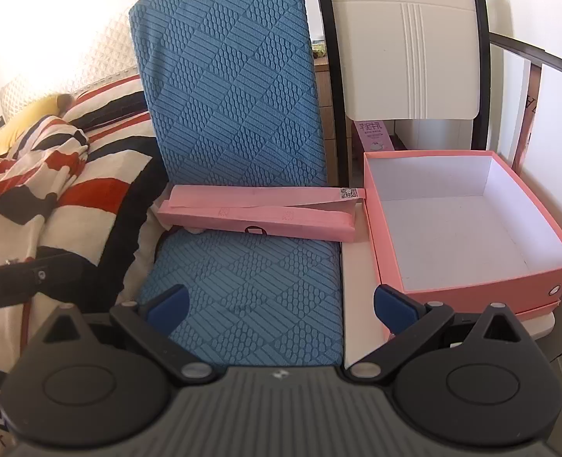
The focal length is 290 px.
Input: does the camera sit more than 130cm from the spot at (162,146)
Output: No.
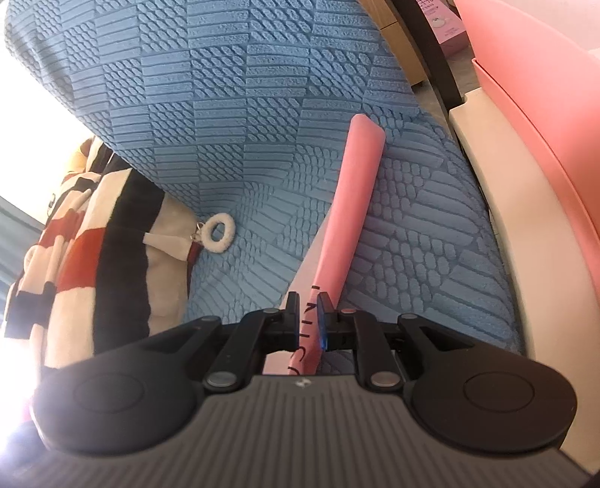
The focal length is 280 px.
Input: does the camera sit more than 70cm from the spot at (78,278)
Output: No.
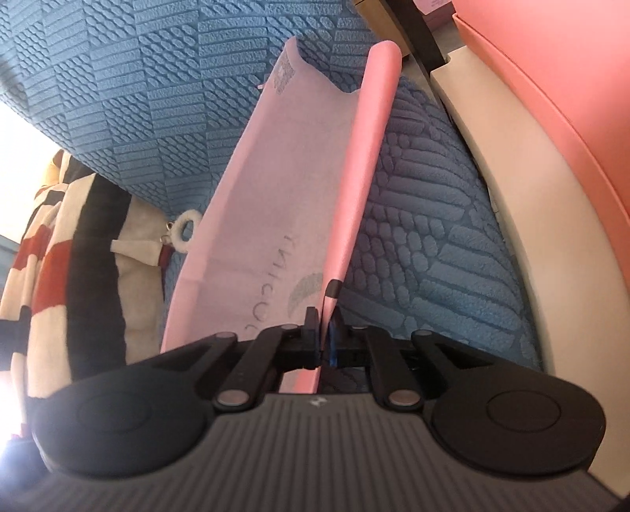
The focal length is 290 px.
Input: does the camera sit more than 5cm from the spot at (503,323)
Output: Yes.
